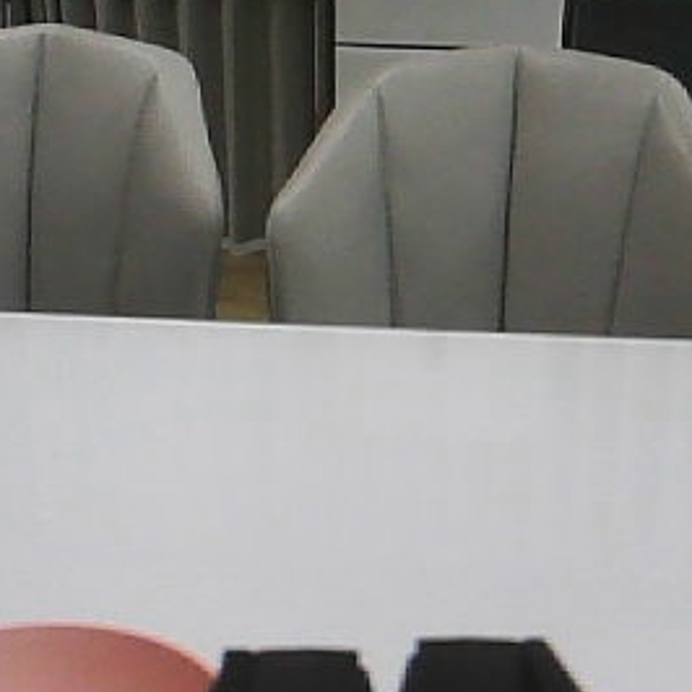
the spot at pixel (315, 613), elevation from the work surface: 0.00 m
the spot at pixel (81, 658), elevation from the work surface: 0.05 m
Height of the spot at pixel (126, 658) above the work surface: 0.05 m
